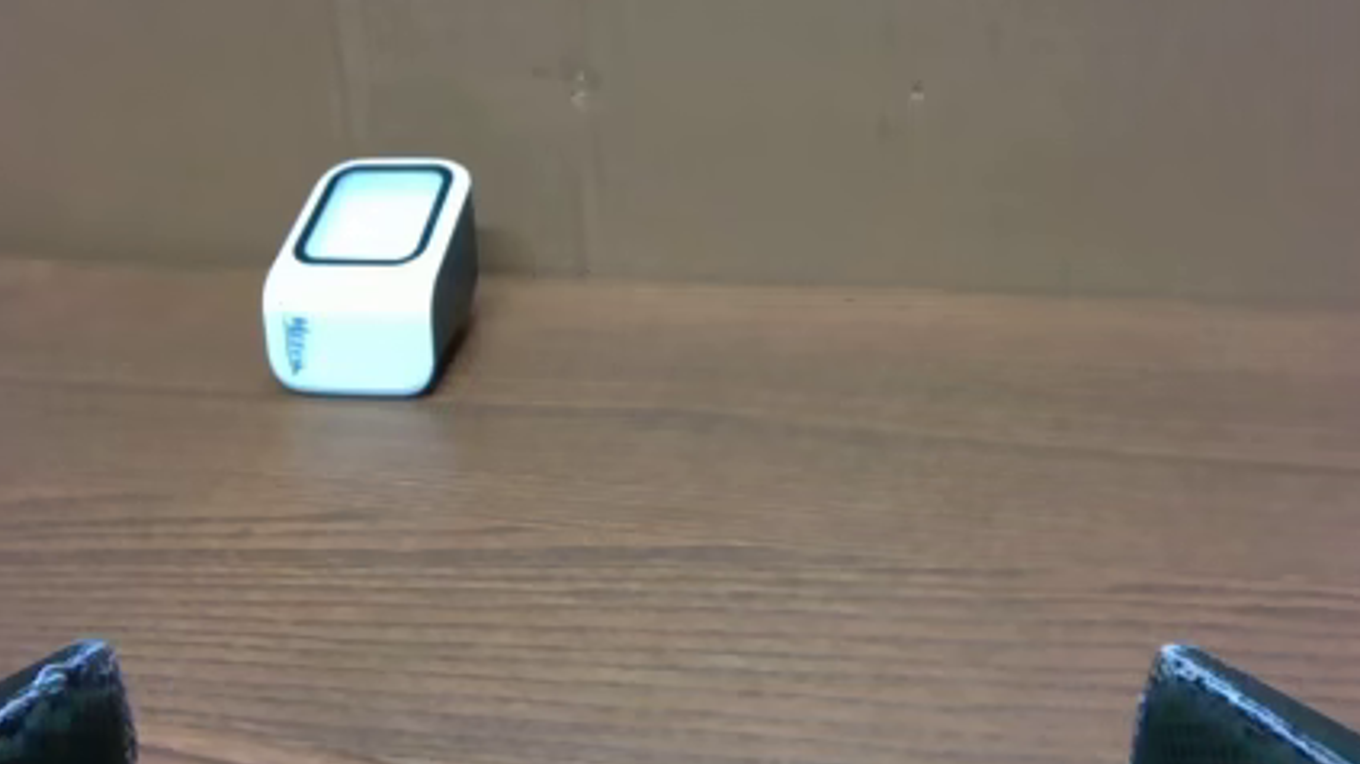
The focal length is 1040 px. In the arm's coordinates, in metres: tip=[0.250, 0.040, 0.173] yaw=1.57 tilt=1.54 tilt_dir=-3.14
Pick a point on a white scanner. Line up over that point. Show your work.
White scanner: at (373, 277)
Where the gripper would land: below the picture
Gap right in the picture ≈ -0.133 m
Gap up in the picture ≈ 0.403 m
Picture right, in the arm's axes = (cos(yaw), sin(yaw)) = (cos(1.57), sin(1.57)) = (0.001, 1.000)
Picture up, in the arm's axes = (-sin(yaw), cos(yaw)) = (-1.000, 0.001)
Move = gap right × picture right + gap up × picture up = -0.133 × (0.001, 1.000) + 0.403 × (-1.000, 0.001) = (-0.403, -0.133) m
Goal = tip + move = (0.250, 0.040) + (-0.403, -0.133) = (-0.153, -0.093) m
Length of the move = √((-0.403)² + (-0.133)²) = 0.424 m
Lined up before the move (within 0.02 m)? 0.424 ≥ 0.02, so no
